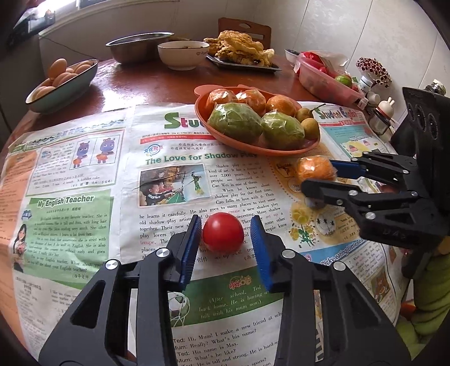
**With only the camera's flash lighting them and equally reflective surfaces, which should I tell someone will look dimmer, the red tomato near [223, 236] or the newspaper near [180, 169]?**
The newspaper

**In a depth image where larger numbers mean farther from the camera, which would have the larger value, the newspaper near [180, 169] or the red tomato near [223, 236]?**
The newspaper

